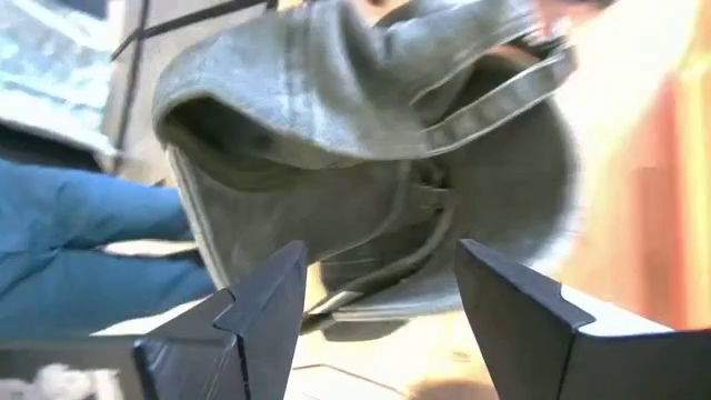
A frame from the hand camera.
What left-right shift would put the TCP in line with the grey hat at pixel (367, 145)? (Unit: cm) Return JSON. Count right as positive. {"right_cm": -0.5}
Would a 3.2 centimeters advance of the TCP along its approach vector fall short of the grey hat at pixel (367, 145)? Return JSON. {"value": true}
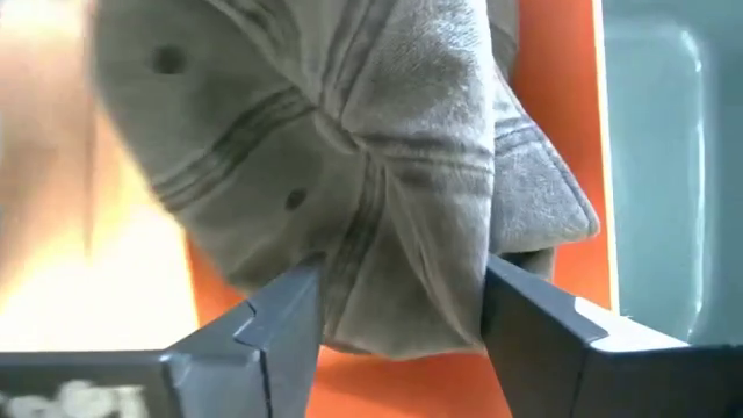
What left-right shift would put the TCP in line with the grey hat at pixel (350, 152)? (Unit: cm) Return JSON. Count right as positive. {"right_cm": -1.6}
